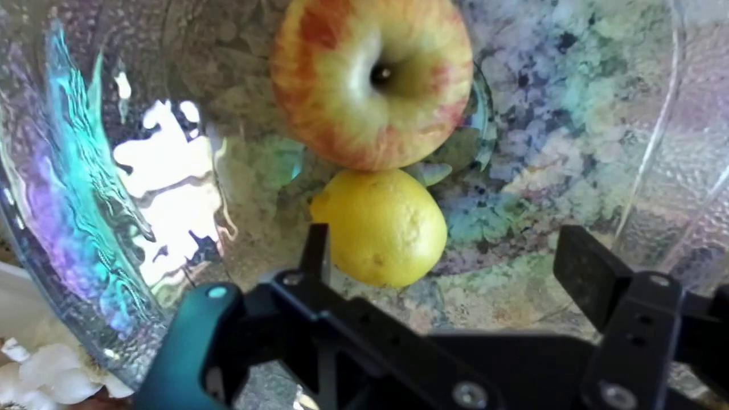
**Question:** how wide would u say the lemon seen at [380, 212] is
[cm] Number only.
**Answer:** 6.1

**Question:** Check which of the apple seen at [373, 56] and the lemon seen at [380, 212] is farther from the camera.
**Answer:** lemon

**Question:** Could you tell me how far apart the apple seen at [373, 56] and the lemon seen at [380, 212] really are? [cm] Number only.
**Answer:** 6.5

